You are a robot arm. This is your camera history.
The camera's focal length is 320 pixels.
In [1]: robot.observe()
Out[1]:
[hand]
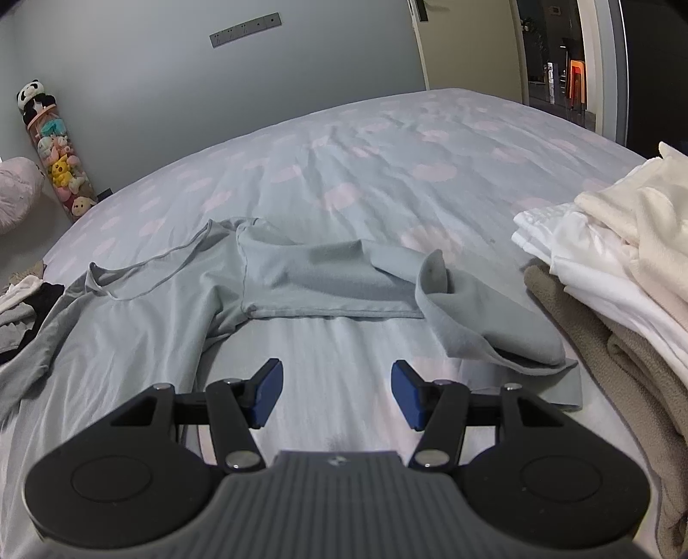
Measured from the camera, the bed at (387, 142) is 598 millimeters away.
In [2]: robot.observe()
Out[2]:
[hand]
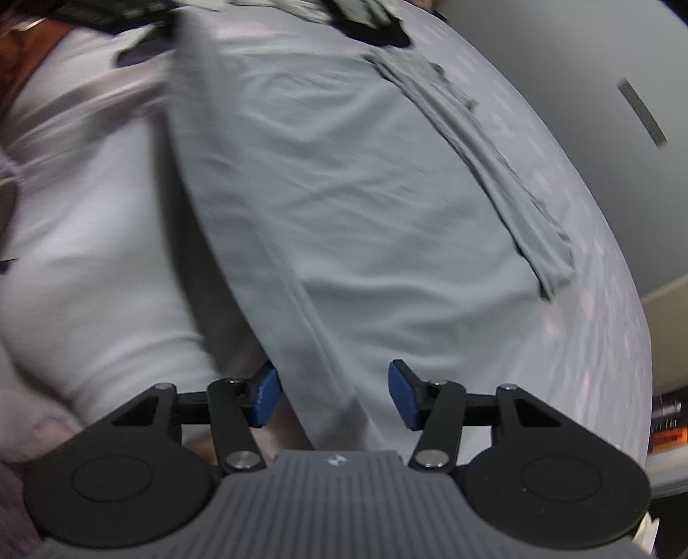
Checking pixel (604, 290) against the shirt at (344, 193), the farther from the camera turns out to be pixel (604, 290).
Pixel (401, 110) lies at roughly 348 millimeters from the camera.
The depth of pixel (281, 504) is 44 millimeters.
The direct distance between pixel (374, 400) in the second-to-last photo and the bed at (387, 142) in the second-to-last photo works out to 542 millimeters.
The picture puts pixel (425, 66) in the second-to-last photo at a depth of 1471 millimeters.
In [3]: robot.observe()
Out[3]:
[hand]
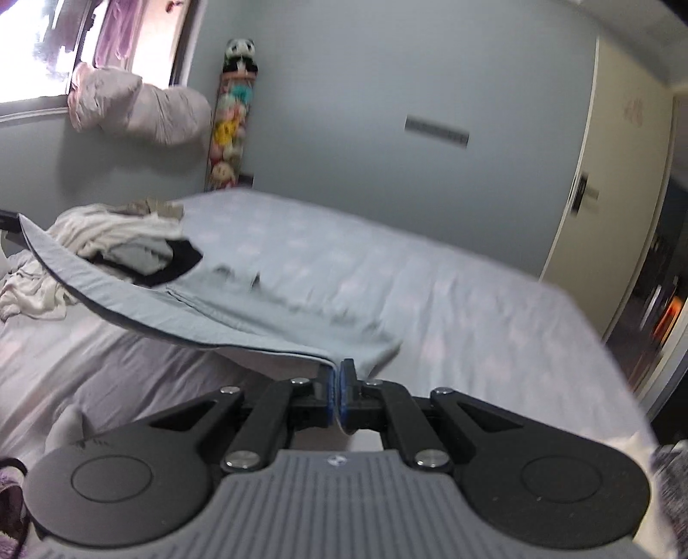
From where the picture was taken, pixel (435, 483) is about 48 millimeters away.
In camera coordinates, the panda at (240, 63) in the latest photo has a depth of 1866 millimeters.
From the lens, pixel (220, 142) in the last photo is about 2097 millimeters away.
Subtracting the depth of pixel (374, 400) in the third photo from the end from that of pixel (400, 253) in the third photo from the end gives 53 millimeters.
